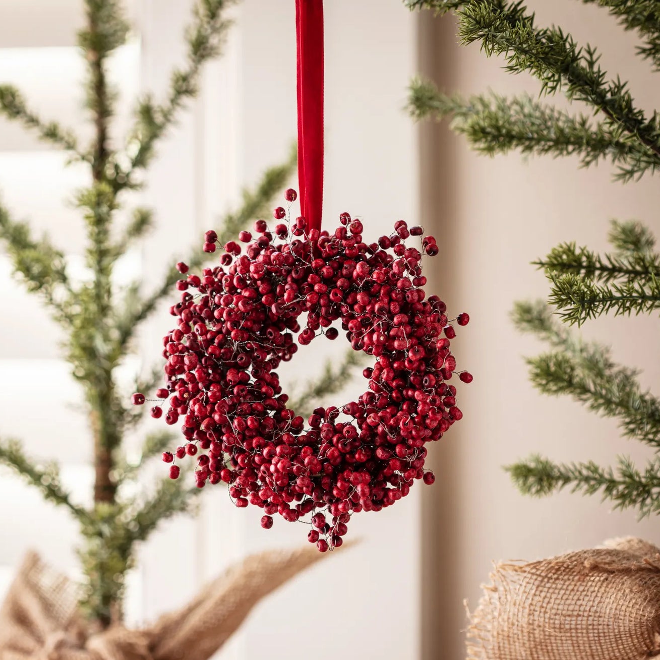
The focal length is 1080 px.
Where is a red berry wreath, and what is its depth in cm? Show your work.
Pixel: (263, 338)
Edges: (295, 192), (310, 539)
Span in pixels = √((310 − 295)² + (539 − 192)²) = 347 px
Real span ≈ 13.3 cm
Distance from the camera = focal length × real span ÷ span in pixels = 1080 × 13.3 ÷ 347 = 41.4 cm
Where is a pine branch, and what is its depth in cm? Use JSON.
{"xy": [530, 129], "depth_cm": 45.4}
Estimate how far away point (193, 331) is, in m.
0.423
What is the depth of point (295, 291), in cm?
41.1
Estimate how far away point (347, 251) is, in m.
0.411
